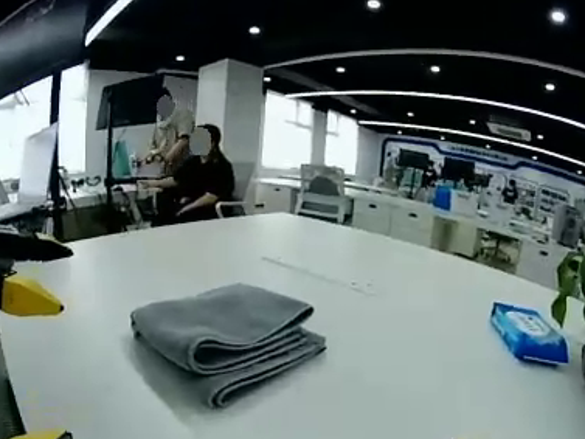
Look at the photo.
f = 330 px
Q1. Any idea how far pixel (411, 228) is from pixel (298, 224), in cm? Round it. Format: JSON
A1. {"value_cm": 177}

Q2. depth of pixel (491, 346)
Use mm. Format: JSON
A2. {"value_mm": 423}

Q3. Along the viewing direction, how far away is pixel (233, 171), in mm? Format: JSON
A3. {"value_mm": 2499}

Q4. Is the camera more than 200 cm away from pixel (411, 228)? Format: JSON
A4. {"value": true}

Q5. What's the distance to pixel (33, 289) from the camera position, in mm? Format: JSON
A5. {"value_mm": 180}

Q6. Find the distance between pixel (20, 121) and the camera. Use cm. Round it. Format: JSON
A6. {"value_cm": 273}

